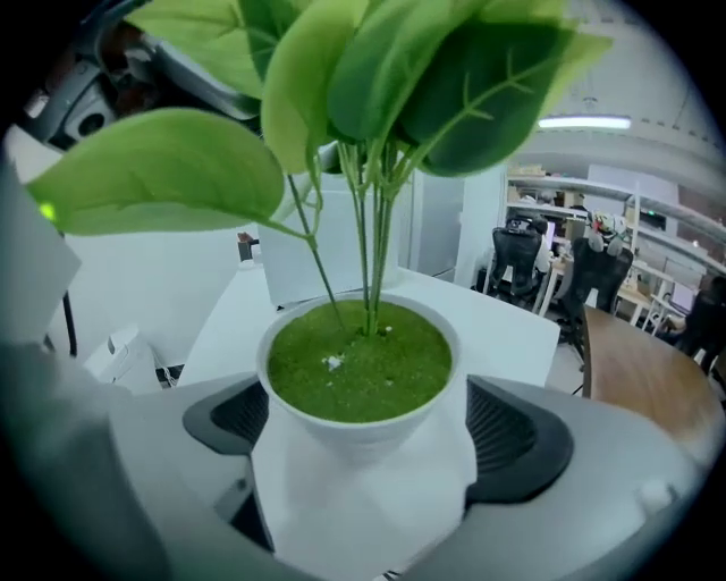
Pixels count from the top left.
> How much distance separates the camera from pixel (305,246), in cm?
29.2
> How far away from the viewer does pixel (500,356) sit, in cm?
18.9
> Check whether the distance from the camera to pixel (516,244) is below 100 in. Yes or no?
yes
